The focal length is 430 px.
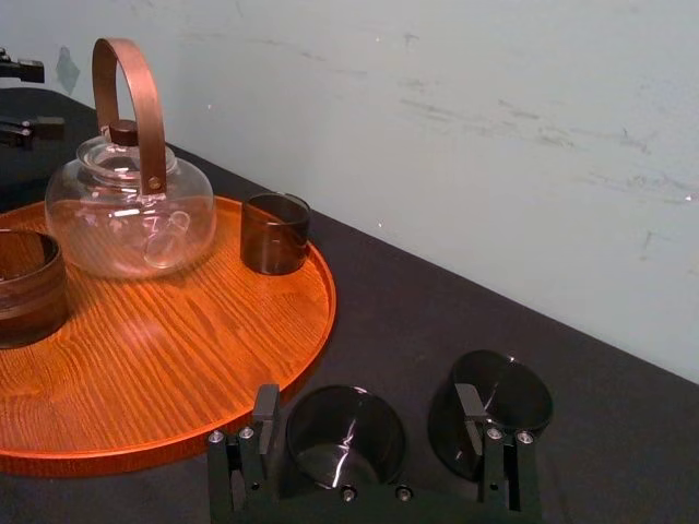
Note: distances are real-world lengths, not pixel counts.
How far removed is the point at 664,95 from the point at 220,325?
0.403 m

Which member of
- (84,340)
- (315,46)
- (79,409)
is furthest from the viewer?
(315,46)

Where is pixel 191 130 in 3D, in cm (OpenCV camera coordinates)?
(-23.8, -20.5, 63.5)

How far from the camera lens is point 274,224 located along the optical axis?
1.273 feet

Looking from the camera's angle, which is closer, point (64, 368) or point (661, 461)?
point (64, 368)

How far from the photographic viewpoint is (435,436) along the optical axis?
0.290 metres

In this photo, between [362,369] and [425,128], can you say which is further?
[425,128]

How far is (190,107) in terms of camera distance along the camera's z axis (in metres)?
0.618

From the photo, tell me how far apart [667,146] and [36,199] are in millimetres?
620

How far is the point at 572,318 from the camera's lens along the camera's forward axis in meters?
0.450

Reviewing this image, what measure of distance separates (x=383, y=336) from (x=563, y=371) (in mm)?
164

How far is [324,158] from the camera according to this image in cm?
53.3

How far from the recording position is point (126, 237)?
1.128 ft

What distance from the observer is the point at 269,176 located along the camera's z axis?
0.592 meters

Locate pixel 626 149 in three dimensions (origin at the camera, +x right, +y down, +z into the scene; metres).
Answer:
(0.237, -0.104, 0.369)

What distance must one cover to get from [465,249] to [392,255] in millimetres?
82

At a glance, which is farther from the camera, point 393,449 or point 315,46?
point 315,46

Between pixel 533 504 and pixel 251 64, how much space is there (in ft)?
1.801

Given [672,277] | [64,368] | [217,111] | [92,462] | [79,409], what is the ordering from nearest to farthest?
[92,462]
[79,409]
[64,368]
[672,277]
[217,111]

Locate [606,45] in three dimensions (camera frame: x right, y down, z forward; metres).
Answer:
(0.207, -0.182, 0.346)

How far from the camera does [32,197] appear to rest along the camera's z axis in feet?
1.539

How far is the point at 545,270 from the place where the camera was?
17.55 inches

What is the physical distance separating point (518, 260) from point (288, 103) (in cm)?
32.8
